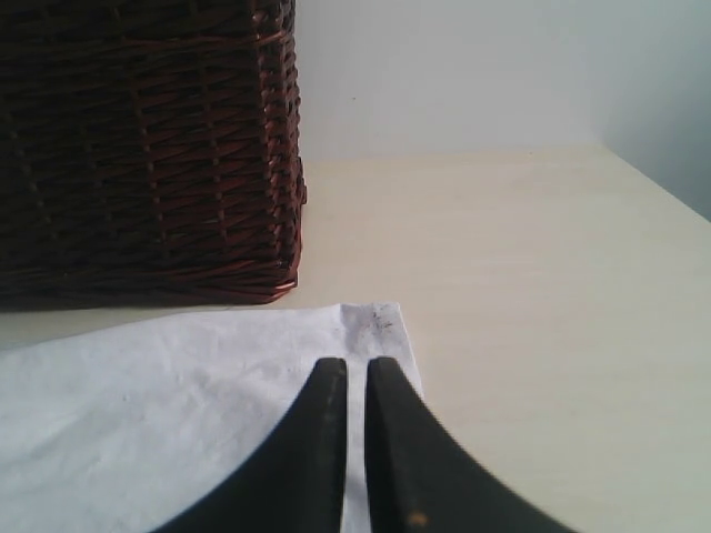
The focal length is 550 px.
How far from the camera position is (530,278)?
0.47 meters

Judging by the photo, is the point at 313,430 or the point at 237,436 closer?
the point at 313,430

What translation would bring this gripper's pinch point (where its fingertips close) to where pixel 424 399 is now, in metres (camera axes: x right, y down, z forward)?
(0.047, 0.069, 0.239)

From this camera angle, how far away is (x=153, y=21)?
0.34 metres

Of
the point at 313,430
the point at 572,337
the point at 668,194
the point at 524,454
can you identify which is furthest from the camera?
the point at 668,194

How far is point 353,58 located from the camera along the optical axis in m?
0.64

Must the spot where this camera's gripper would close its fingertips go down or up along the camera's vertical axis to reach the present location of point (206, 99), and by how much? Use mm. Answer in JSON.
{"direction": "up", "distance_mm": 128}

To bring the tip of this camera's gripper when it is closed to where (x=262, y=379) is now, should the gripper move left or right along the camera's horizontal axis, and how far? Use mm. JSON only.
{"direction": "left", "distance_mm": 62}

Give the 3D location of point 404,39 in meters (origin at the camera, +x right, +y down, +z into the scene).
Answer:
(0.059, -0.236, 0.630)

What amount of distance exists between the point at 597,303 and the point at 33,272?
44.8 centimetres

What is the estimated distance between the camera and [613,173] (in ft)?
2.15

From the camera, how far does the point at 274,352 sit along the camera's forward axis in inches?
15.70

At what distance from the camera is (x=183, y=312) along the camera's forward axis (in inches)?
17.58

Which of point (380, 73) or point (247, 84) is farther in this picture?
point (380, 73)

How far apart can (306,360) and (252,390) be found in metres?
0.04

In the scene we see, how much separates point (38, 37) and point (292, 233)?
214mm

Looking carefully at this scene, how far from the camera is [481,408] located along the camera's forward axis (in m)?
0.35

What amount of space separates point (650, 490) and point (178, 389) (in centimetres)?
29.1

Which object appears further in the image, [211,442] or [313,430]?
[211,442]

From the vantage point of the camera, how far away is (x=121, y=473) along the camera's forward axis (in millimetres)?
313

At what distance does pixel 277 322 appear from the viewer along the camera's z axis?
0.43 metres

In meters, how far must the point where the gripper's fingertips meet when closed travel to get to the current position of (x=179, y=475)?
0.24

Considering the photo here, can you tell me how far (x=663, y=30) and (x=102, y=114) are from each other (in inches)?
24.27

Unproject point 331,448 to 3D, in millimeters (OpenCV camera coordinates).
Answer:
(-3, 30, 81)

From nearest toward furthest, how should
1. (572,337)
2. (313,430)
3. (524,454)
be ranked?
1. (313,430)
2. (524,454)
3. (572,337)

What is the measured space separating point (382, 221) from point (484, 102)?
231mm

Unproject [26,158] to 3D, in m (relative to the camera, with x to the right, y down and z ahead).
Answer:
(-0.224, -0.059, 0.378)
